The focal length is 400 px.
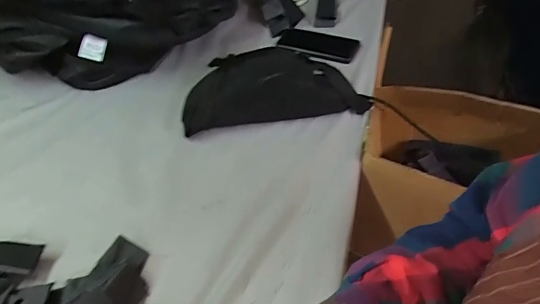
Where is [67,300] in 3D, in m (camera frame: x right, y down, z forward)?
(-0.236, 0.172, 0.462)

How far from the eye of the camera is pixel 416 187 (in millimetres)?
559

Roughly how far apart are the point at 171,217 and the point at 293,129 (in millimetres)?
232

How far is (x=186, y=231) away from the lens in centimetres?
53.5

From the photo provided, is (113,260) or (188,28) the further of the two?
(188,28)

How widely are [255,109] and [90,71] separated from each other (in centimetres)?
32.1

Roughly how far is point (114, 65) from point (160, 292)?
47.8 cm

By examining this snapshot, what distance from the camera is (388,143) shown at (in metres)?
1.115

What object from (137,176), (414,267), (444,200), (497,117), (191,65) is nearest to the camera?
(414,267)

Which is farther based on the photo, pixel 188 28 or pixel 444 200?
pixel 188 28

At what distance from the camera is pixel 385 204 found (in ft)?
1.936

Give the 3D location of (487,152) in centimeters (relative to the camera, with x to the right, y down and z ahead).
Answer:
(56.9, 0.1, 104.0)

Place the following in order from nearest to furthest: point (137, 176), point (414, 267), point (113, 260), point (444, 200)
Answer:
point (414, 267) → point (113, 260) → point (444, 200) → point (137, 176)

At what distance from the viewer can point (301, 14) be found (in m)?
0.879

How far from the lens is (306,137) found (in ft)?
2.007

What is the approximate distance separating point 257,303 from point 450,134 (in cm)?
76.5

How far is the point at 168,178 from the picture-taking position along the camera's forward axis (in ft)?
2.031

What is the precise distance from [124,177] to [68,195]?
86mm

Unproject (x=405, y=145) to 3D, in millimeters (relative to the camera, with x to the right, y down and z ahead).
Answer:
(380, -20, 1116)

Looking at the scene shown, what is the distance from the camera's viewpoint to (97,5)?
68.9cm

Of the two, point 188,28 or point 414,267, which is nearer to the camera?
point 414,267

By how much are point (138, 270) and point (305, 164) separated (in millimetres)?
262

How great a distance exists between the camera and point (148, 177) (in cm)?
63.3
